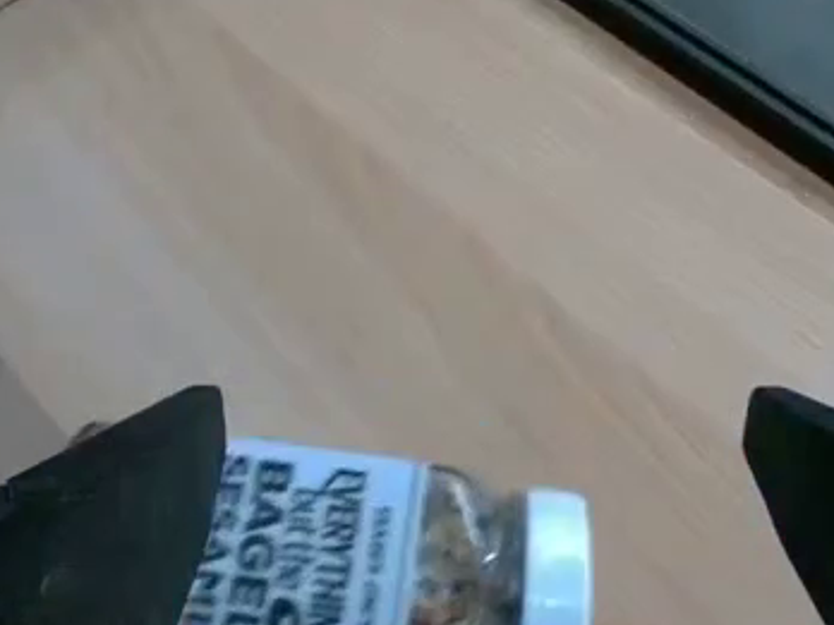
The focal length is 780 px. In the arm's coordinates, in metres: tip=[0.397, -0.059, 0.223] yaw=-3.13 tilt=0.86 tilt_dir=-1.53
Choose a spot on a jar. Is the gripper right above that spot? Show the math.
Jar: at (377, 559)
Where the gripper would land: (476, 499)
Gap right in the picture ≈ -0.019 m
Gap up in the picture ≈ -0.012 m
Picture right, in the arm's axes = (cos(yaw), sin(yaw)) = (cos(-3.13), sin(-3.13)) = (-1.000, -0.012)
Picture up, in the arm's axes = (-sin(yaw), cos(yaw)) = (0.012, -1.000)
Move = gap right * picture right + gap up * picture up = -0.019 * (-1.000, -0.012) + (-0.012) * (0.012, -1.000) = (0.019, 0.012) m
Goal = tip + move = (0.397, -0.059) + (0.019, 0.012) = (0.416, -0.047) m
Length of the move = sqrt(0.019^2 + 0.012^2) = 0.022 m
Lined up (within 0.02 m)? 0.022 >= 0.02, so no
